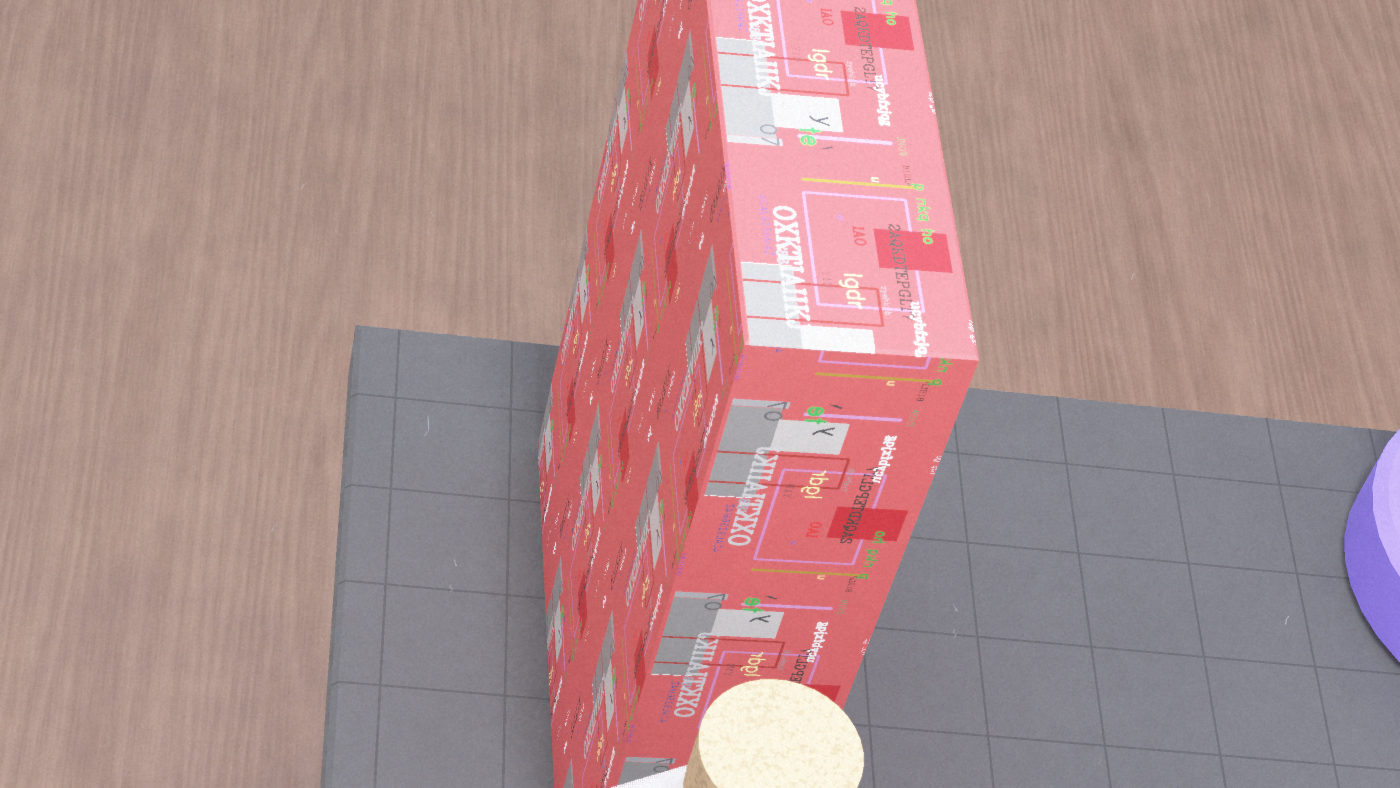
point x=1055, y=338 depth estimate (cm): 233.6
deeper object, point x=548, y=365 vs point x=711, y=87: point x=548, y=365
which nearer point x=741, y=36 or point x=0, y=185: point x=741, y=36
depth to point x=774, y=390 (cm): 65.4
